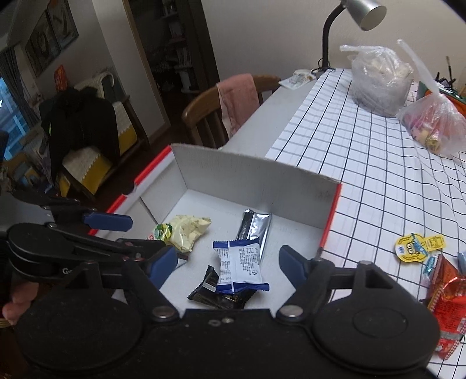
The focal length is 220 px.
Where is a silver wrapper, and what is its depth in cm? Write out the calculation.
Position in the image: (254, 224)
Opposite edges: (238, 230), (266, 236)
Apparent size = sqrt((266 - 238)**2 + (236 - 230)**2) = 29 px
True size ~ 4.2 cm
Distance = focal length * true size / apparent size = 220 * 4.2 / 29 = 31.9 cm
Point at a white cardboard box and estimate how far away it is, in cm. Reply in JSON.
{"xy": [199, 182], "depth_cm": 39.5}
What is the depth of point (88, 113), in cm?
128.2
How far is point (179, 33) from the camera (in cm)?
235.8
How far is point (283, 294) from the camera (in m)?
0.267
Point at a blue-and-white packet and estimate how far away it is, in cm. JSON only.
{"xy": [240, 270], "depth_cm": 26.1}
